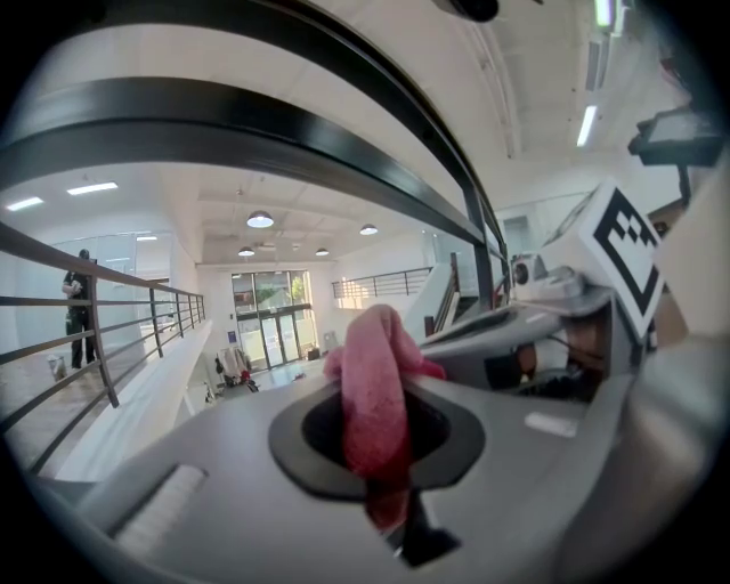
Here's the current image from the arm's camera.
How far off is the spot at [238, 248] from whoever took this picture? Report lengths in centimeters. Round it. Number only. 559
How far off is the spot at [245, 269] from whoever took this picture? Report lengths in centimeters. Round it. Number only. 591
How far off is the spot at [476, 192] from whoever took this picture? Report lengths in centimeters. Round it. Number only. 41
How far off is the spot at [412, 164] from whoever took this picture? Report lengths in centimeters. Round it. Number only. 361
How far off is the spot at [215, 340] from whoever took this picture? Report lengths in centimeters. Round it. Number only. 480
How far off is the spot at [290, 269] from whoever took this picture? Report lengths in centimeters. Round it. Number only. 753
